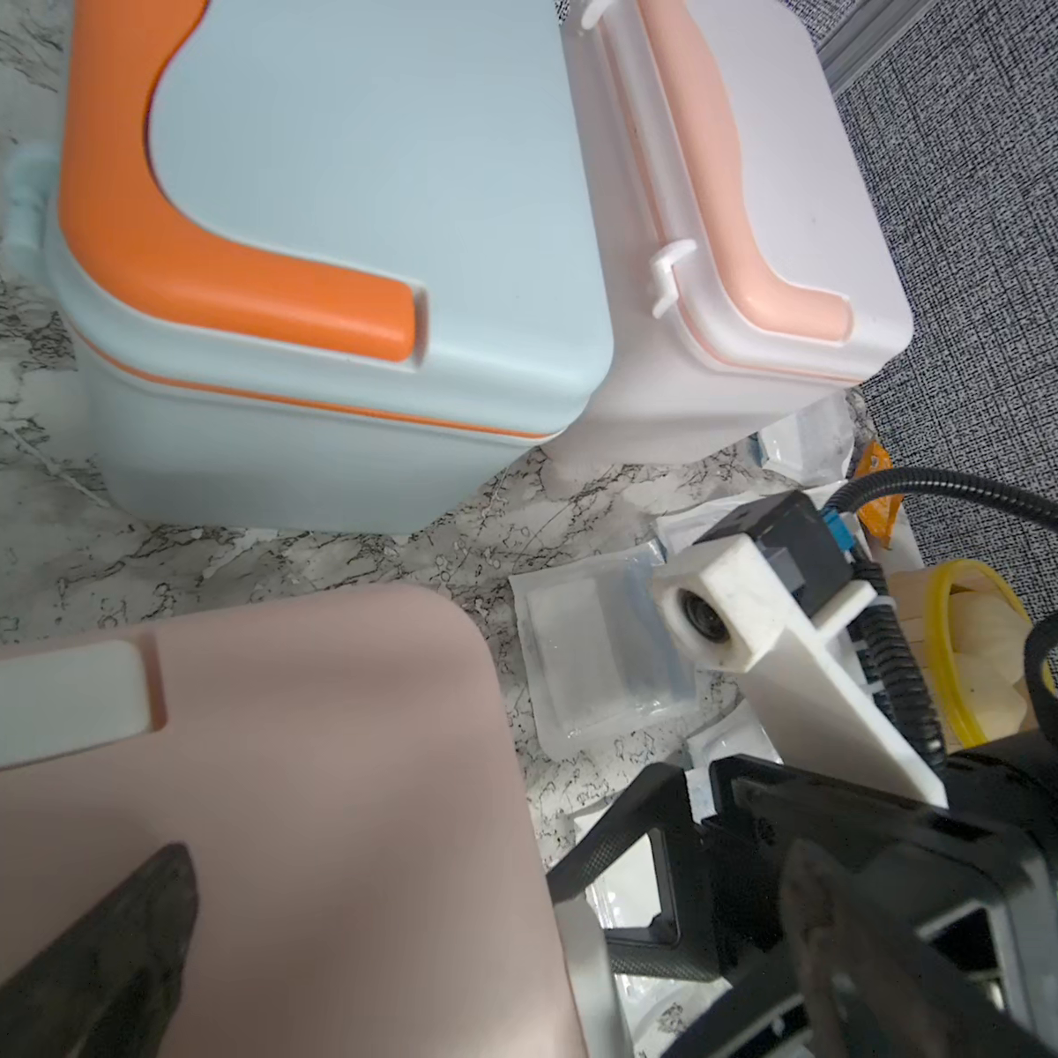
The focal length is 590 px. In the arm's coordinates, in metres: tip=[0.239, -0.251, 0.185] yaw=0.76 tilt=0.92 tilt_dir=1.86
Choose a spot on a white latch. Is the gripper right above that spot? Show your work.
White latch: pixel (681, 248)
Where the gripper would land: (425, 856)
Offset right in the image ≈ 0.123 m
Offset up in the image ≈ 0.202 m
Image right, in the arm's axes = (cos(yaw), sin(yaw)) = (cos(0.76), sin(0.76)) = (0.725, 0.689)
Image up, in the arm's axes = (-sin(yaw), cos(yaw)) = (-0.689, 0.725)
Move = offset right × image right + offset up × image up = 0.123 × (0.725, 0.689) + 0.202 × (-0.689, 0.725) = (-0.050, 0.231) m
Goal = tip + move = (0.239, -0.251) + (-0.050, 0.231) = (0.189, -0.020) m
Distance to move = √((-0.050)² + 0.231²) = 0.236 m
Lined up (within 0.02 m)? 0.236 ≥ 0.02, so no
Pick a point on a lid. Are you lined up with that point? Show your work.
Lid: pixel (317, 178)
Where the gripper would land: (425, 856)
Offset right in the image ≈ -0.030 m
Offset up in the image ≈ 0.141 m
Image right, in the arm's axes = (cos(yaw), sin(yaw)) = (cos(0.76), sin(0.76)) = (0.725, 0.689)
Image up, in the arm's axes = (-sin(yaw), cos(yaw)) = (-0.689, 0.725)
Move = offset right × image right + offset up × image up = -0.030 × (0.725, 0.689) + 0.141 × (-0.689, 0.725) = (-0.119, 0.082) m
Goal = tip + move = (0.239, -0.251) + (-0.119, 0.082) = (0.120, -0.169) m
Distance to move = √((-0.119)² + 0.082²) = 0.145 m
Lined up (within 0.02 m)? 0.145 ≥ 0.02, so no
